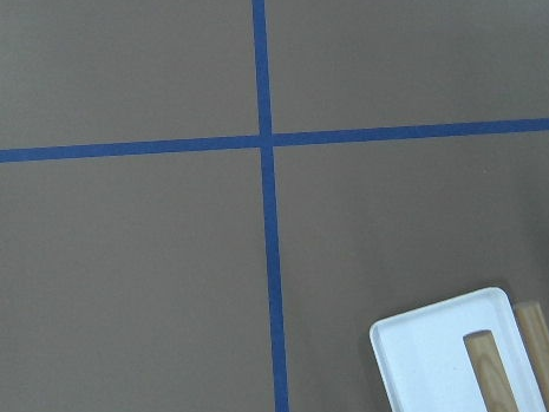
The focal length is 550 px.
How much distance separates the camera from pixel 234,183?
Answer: I'd say 0.419 m.
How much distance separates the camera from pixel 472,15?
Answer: I'd say 0.433 m.
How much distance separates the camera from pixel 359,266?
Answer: I'd say 0.415 m.
